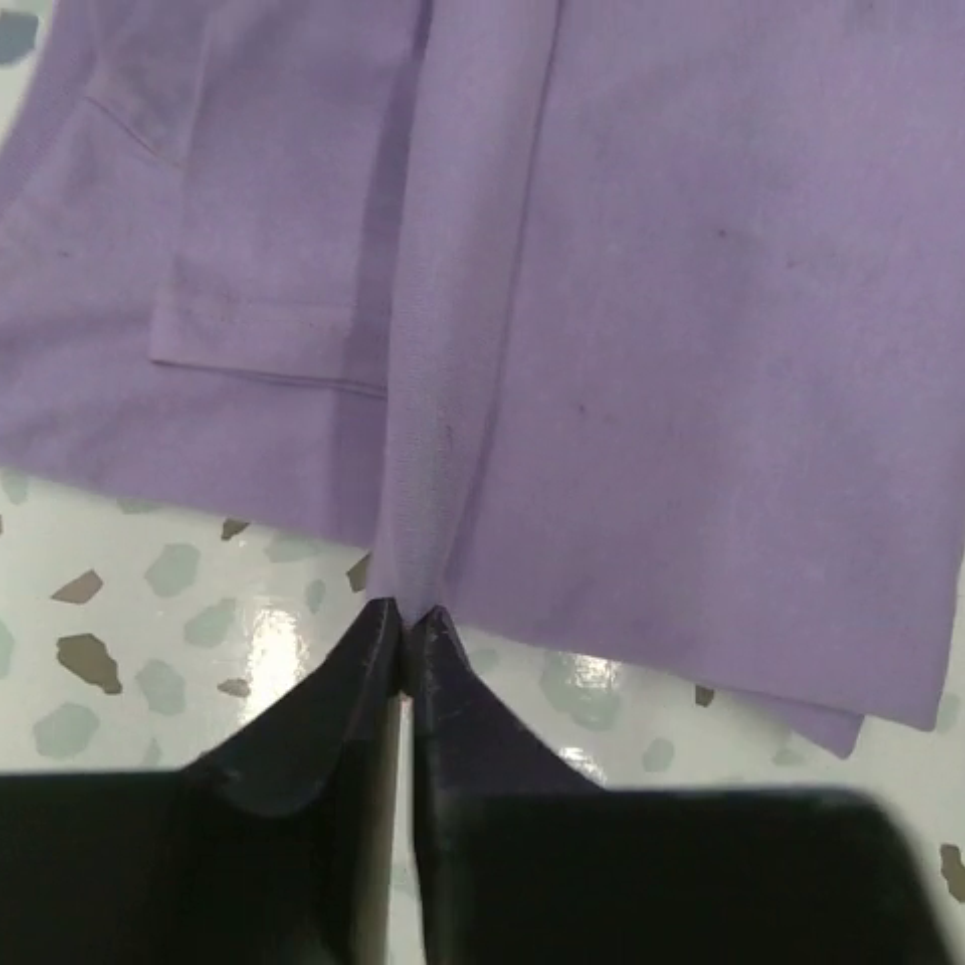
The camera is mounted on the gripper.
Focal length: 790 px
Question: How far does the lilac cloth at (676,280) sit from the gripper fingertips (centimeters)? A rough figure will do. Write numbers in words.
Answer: twelve centimetres

